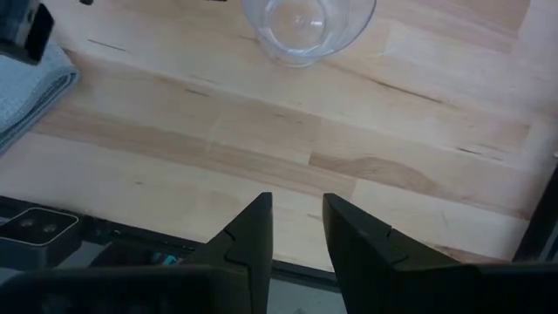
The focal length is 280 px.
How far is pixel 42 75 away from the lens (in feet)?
0.685

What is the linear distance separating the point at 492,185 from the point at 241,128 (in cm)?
23.2

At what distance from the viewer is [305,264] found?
27.1 cm

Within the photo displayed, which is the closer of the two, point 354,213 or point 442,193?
point 354,213

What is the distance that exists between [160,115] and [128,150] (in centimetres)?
4.3

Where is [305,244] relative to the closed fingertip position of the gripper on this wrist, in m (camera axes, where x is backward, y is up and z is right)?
(-0.158, -0.065, 0.016)

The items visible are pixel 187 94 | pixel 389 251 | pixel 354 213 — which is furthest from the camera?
pixel 187 94

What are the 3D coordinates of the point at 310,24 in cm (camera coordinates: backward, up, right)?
(-22.7, 10.5, 2.7)

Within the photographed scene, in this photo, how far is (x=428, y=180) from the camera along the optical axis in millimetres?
255

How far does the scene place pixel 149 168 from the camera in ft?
0.821

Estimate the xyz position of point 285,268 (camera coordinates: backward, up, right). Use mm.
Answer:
(-271, -108, 8)

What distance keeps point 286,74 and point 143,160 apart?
0.145m

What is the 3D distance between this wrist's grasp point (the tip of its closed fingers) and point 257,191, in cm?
15.0

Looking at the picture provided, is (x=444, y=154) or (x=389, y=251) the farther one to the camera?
(x=444, y=154)

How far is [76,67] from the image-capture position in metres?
0.224

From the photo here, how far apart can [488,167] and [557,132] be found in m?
0.063

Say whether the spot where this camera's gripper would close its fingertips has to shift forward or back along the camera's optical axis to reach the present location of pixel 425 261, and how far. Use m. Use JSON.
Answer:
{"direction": "back", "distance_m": 0.048}

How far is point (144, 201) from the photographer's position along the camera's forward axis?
256 millimetres

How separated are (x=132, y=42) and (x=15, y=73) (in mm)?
88

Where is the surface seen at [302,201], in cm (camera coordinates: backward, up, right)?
(-25.8, -4.2, 2.3)

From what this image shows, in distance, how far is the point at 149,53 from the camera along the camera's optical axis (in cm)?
23.0

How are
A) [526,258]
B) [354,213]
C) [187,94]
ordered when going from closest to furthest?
[354,213]
[187,94]
[526,258]

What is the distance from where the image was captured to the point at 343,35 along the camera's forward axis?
9.01 inches

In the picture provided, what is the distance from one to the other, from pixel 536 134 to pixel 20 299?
336mm

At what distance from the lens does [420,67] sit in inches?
9.23

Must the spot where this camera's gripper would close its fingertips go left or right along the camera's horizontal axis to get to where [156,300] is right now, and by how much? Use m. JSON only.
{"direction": "left", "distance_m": 0.026}
